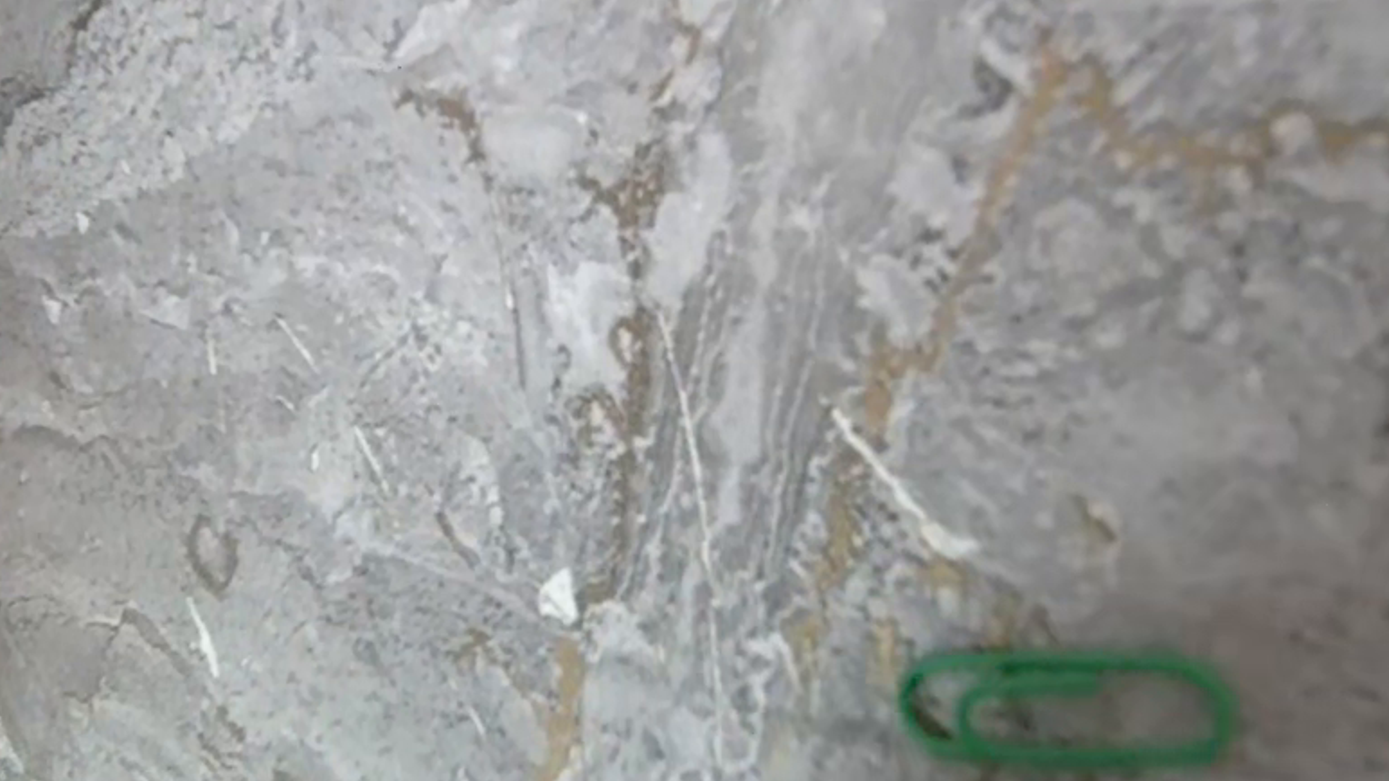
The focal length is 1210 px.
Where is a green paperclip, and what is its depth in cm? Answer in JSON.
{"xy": [1003, 675], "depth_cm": 10.2}
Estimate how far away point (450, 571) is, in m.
0.150
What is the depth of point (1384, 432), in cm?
8.3
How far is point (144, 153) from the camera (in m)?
0.193
